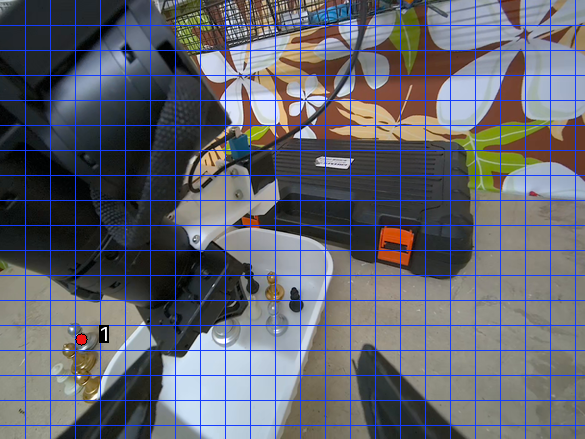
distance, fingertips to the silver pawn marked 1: 326 mm.
